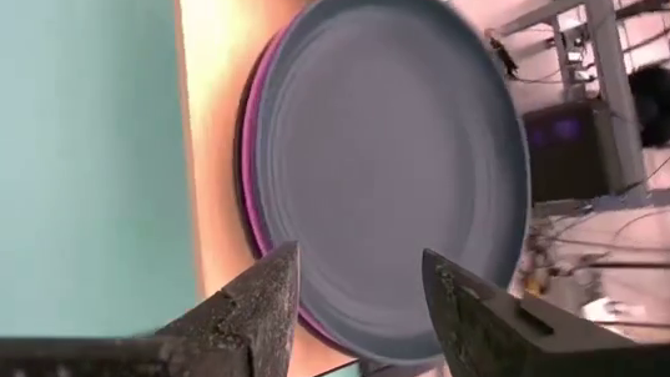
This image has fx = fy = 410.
(1) Give me the range from the camera to the surface at (382, 247). Give it in cm.
Solution: 23.0 cm
(2) how far away is the surface at (185, 75) from the camera in this shot
Give it in cm.
Solution: 19.0 cm
(3) Distance, the surface at (371, 51) to the surface at (382, 247)? Give it in cm.
Solution: 11.2 cm
(4) How far does the camera sit from the surface at (371, 51)? Give it in cm.
Solution: 23.2 cm
